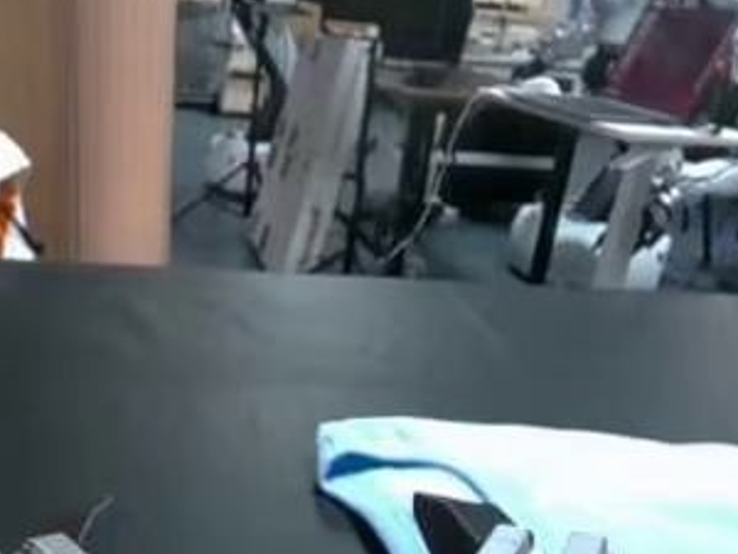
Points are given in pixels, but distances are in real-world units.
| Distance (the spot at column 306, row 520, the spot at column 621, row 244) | 1.798 m. |
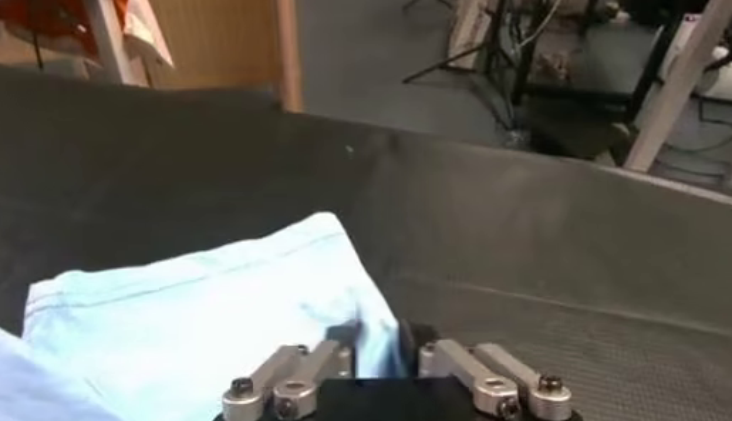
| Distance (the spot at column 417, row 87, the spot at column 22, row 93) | 1.910 m. |
